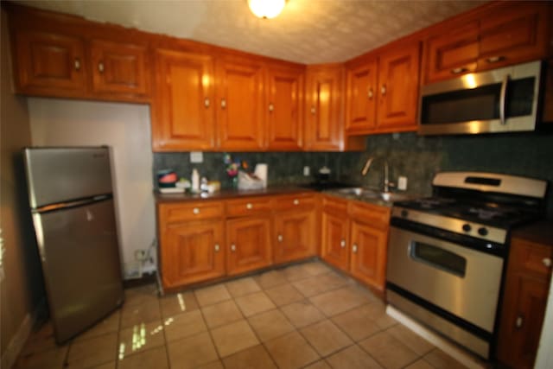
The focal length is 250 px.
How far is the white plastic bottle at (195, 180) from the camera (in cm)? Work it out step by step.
Opposite edges: (195, 167), (195, 193)
Actual size ≈ 25.5 cm
Size in the image = 193 − 167 = 26 px
Depth = focal length × actual size / size in the image = 250 × 25.5 / 26 = 245.2 cm
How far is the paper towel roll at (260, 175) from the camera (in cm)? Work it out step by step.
Opposite edges: (264, 163), (263, 188)
Actual size ≈ 28.4 cm
Size in the image = √((264 − 263)² + (188 − 163)²) = 25 px
Depth = focal length × actual size / size in the image = 250 × 28.4 / 25 = 284.0 cm
